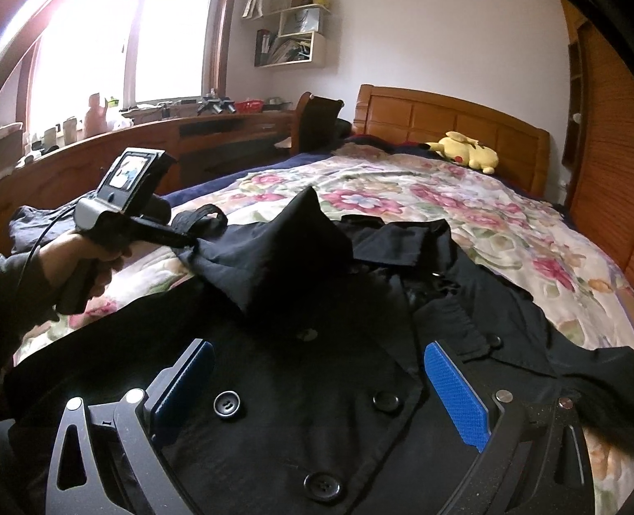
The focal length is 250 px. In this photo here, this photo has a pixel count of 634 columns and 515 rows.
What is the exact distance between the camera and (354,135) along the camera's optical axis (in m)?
1.63

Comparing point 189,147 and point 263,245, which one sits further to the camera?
point 189,147

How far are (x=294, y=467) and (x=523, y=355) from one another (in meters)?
0.29

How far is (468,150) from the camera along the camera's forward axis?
128.7cm

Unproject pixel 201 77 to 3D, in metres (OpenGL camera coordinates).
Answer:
(-0.820, 1.304, -1.434)

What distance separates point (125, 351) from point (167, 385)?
207 millimetres

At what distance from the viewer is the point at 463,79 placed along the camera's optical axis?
1267 mm

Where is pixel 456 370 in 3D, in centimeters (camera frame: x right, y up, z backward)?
(5.5, -4.3, -8.6)

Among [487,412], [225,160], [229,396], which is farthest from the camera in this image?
[225,160]

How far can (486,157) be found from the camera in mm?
1236

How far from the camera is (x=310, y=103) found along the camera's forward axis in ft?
3.79

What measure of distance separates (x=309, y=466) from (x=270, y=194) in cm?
65.5

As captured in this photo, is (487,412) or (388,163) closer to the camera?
(487,412)

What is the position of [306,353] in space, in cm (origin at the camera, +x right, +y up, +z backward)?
(-1.0, -9.2, -24.1)

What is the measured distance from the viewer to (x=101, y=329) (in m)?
0.22

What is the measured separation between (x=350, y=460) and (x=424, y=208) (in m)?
0.70

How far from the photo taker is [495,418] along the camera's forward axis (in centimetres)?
5.7

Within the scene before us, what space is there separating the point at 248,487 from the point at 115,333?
0.714 feet

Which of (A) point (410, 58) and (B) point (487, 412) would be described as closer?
(B) point (487, 412)

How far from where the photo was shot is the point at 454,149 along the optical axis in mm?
1317

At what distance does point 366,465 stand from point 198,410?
0.14 metres

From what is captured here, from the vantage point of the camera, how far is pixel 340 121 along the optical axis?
1.65 meters

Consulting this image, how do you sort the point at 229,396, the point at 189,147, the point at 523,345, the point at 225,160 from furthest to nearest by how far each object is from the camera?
1. the point at 225,160
2. the point at 189,147
3. the point at 523,345
4. the point at 229,396
